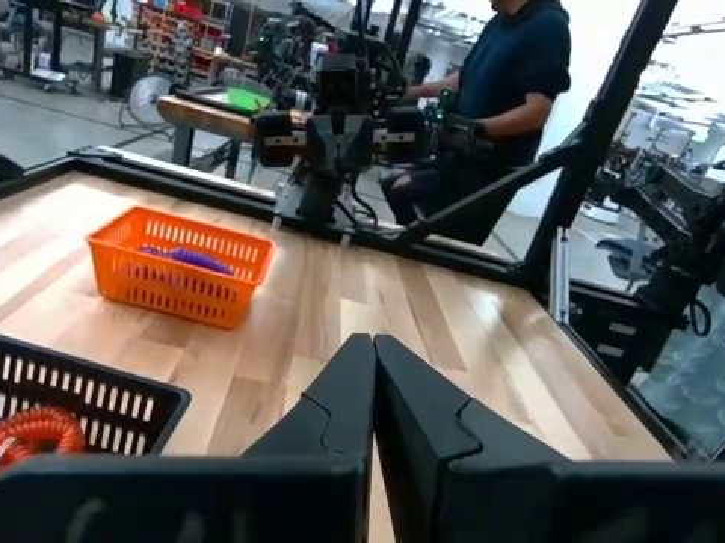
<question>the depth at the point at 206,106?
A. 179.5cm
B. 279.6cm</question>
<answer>A.</answer>
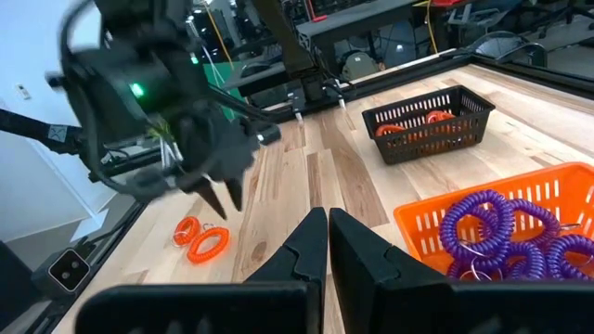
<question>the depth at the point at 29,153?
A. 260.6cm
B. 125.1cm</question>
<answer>A.</answer>
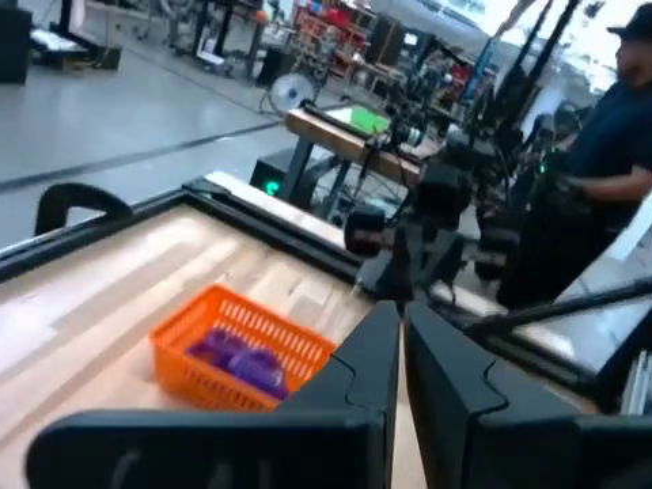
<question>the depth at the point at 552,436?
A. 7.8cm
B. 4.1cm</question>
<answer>B.</answer>
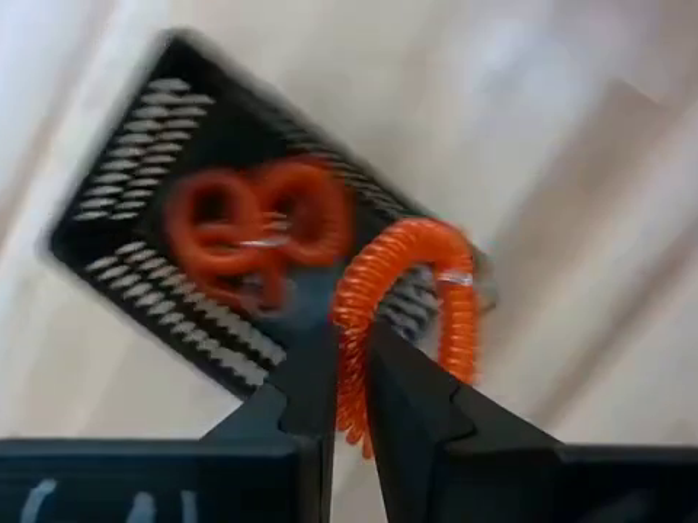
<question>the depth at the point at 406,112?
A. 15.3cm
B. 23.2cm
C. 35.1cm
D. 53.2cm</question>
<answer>B.</answer>
